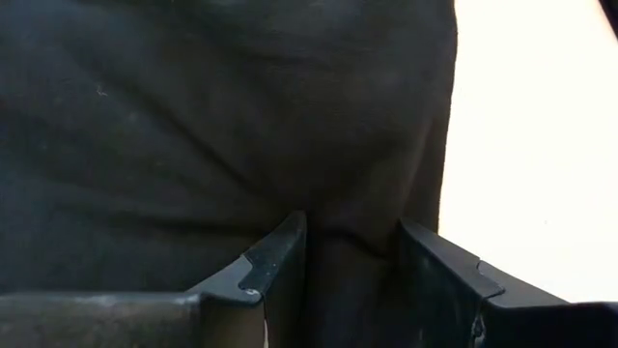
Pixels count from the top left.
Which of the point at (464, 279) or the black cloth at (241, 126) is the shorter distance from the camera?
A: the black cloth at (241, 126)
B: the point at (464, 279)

B

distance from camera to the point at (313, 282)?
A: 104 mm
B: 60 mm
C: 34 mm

A

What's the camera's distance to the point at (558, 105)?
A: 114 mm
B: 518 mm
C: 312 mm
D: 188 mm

A

